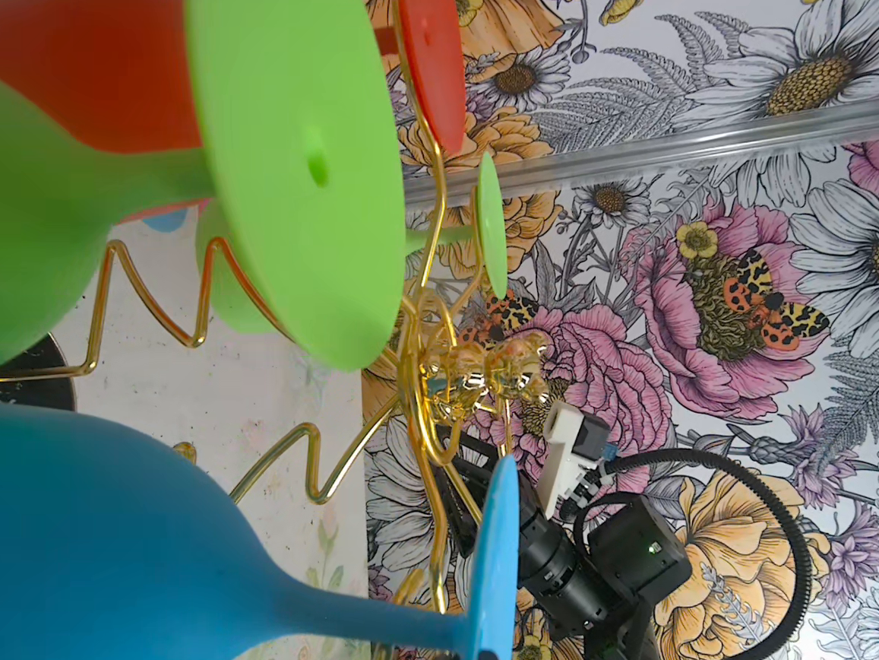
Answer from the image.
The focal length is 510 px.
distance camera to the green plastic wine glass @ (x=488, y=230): 0.28 m.
